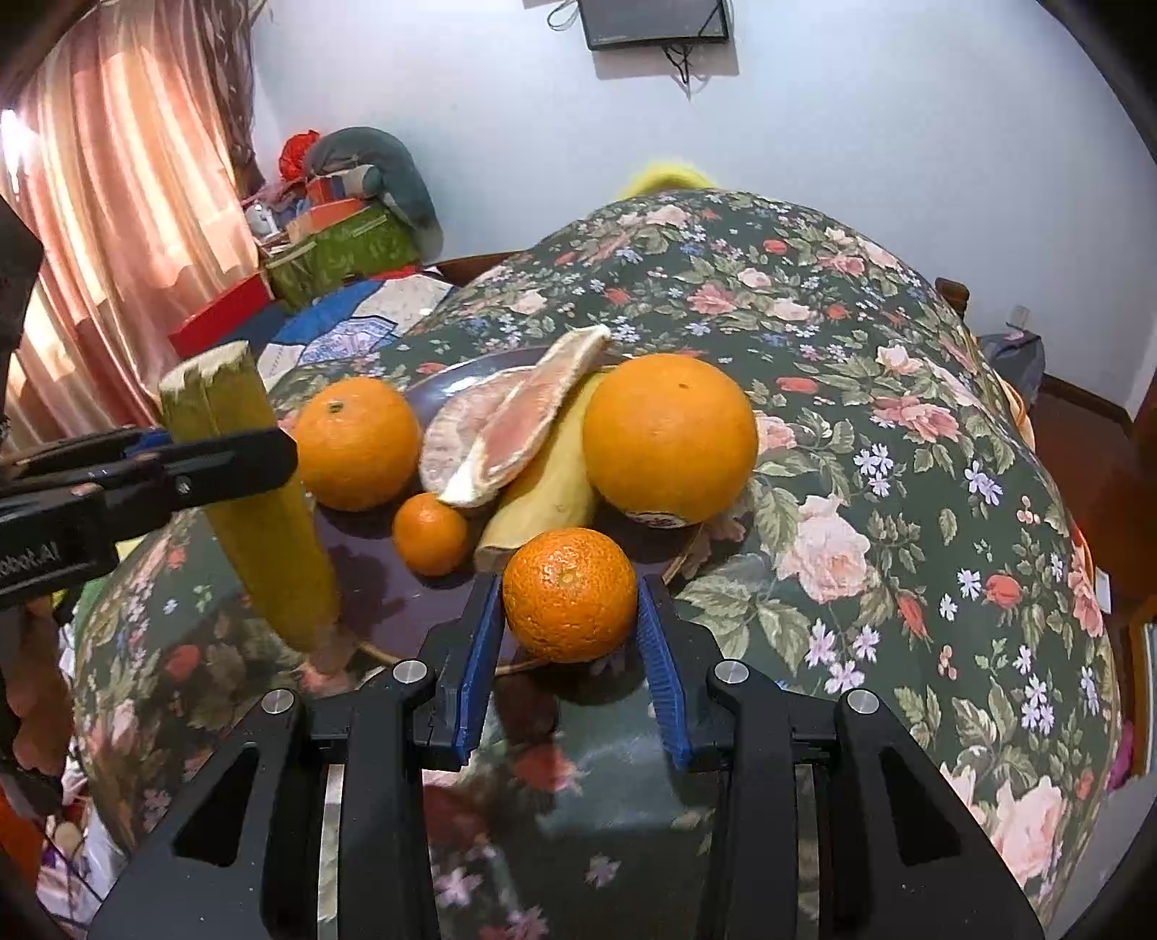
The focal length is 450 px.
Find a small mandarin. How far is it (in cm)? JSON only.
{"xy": [570, 604], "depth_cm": 10.4}
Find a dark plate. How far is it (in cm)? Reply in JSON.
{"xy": [377, 586], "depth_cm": 17.8}
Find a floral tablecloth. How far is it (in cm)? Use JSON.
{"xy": [868, 471], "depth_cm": 17.4}
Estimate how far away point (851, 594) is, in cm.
13.9
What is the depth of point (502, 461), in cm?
15.7
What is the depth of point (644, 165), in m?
1.09
